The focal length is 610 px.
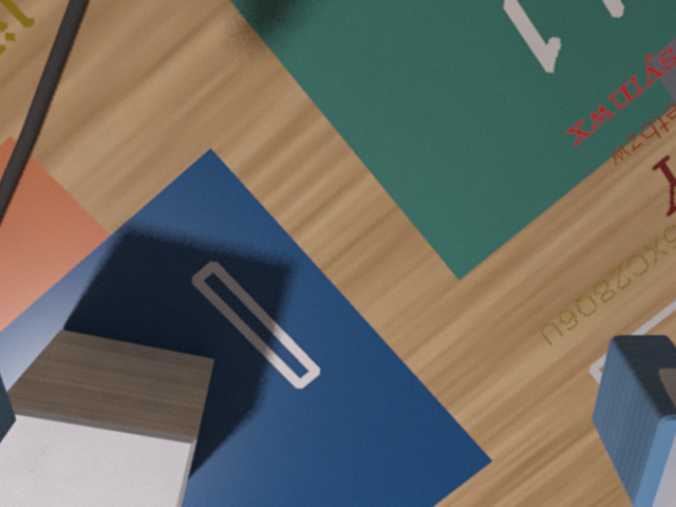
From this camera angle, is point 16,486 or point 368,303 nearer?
point 16,486

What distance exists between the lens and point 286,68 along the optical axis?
18.1 centimetres

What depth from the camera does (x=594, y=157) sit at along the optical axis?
0.198 m

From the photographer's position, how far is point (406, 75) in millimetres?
185

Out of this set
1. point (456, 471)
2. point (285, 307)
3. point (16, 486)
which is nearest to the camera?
point (16, 486)

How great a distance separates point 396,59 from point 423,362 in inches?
4.02

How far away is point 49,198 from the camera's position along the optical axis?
7.27 inches

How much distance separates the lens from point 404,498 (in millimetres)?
227

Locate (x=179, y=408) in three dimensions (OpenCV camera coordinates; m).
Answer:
(-0.044, 0.043, 0.169)

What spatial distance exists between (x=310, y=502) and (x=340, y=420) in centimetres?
3.5

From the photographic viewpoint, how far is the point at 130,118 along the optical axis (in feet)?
0.593

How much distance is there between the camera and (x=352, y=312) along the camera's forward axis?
20.4 centimetres

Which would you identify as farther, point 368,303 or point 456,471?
point 456,471

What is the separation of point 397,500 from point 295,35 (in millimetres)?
168

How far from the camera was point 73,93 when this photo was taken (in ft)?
0.582

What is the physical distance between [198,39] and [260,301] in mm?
83

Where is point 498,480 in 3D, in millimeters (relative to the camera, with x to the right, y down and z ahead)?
(61, 86, 229)

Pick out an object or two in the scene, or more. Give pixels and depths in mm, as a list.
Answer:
- cube (99, 427): 153 mm
